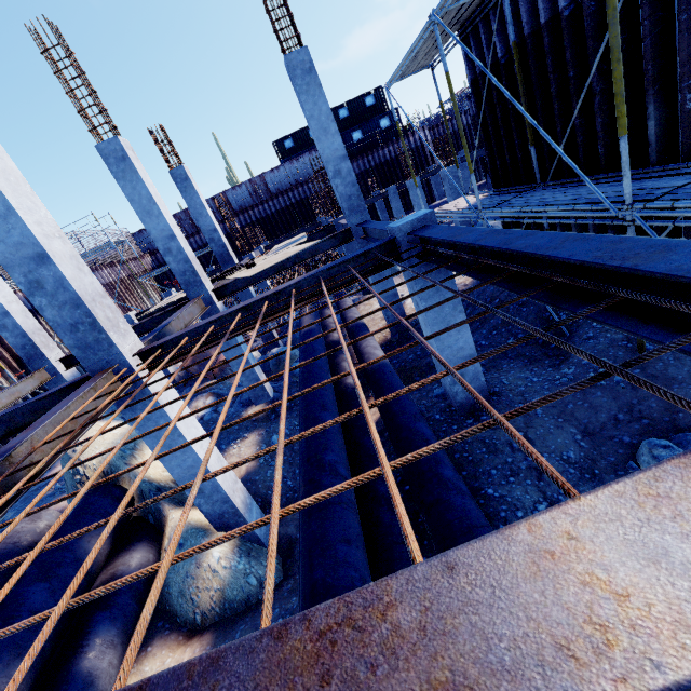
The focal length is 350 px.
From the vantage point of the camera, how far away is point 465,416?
6168 mm

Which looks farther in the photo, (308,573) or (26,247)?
(26,247)

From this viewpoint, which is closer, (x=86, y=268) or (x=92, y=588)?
(x=86, y=268)

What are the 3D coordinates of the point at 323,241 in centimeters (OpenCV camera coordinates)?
(-64, -300, 996)

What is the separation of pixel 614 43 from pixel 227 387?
14.0 m

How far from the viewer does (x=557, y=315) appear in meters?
7.34

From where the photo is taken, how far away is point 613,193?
17.6 ft

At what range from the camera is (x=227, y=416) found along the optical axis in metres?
11.9

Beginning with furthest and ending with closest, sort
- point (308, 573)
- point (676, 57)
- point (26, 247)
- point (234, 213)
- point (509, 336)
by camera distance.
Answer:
1. point (234, 213)
2. point (509, 336)
3. point (676, 57)
4. point (26, 247)
5. point (308, 573)

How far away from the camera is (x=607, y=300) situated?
68.2 inches

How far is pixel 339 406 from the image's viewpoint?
6.89m

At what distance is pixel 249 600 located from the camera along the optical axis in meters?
5.94

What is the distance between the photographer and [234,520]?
21.1 ft

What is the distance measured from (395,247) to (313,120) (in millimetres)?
5677

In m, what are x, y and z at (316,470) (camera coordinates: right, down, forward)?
(-0.36, 1.58, 4.39)

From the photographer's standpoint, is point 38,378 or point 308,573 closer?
point 308,573

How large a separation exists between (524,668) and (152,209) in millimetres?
10645

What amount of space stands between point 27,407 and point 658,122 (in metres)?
10.8

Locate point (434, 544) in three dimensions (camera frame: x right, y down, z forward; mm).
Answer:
(998, 2232, 3871)

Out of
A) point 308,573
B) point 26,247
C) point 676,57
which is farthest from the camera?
point 676,57

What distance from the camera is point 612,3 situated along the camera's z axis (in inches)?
146

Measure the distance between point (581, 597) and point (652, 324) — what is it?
5.54ft

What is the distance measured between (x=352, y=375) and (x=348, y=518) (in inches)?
93.7
